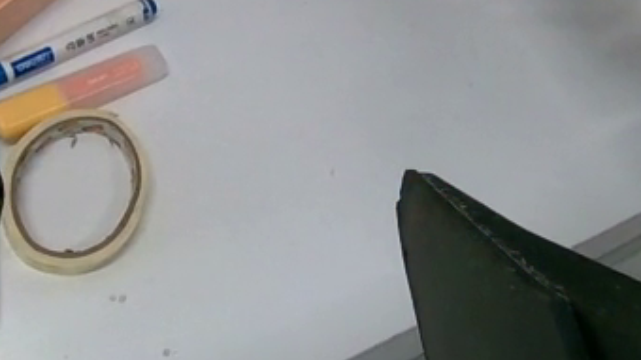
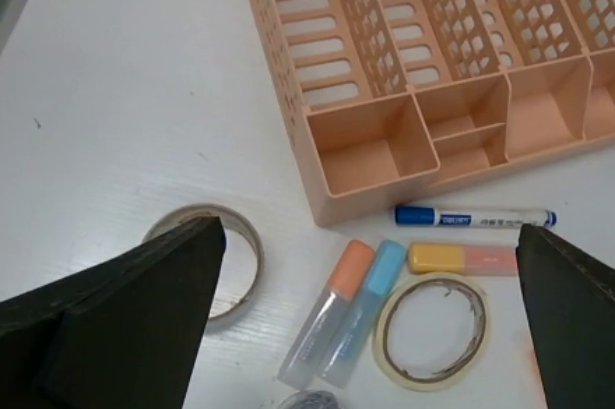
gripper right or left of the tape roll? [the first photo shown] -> right
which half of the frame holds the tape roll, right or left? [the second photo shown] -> right
